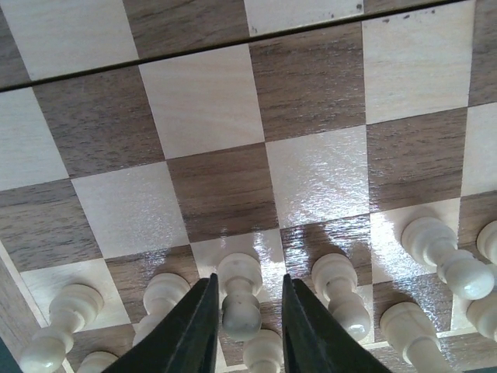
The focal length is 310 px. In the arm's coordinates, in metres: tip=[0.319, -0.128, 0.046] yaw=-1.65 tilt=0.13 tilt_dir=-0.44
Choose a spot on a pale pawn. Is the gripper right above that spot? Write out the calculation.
Pale pawn: pixel (238, 271)
Spot straight below the gripper: (251, 293)
Error right in the image: about -0.003 m
Error up in the image: about 0.004 m
Image right, in the arm's axes = (cos(yaw), sin(yaw)) = (cos(-1.65), sin(-1.65)) = (-0.079, -0.997)
Image up, in the arm's axes = (-sin(yaw), cos(yaw)) = (0.997, -0.079)
Move = error right * image right + error up * image up = -0.003 * (-0.079, -0.997) + 0.004 * (0.997, -0.079) = (0.004, 0.003) m
Goal = tip + move = (0.319, -0.128) + (0.004, 0.003) = (0.323, -0.125) m
Length of the move = sqrt(0.004^2 + 0.003^2) = 0.005 m
Lined up (within 0.02 m)? 0.005 < 0.02, so yes
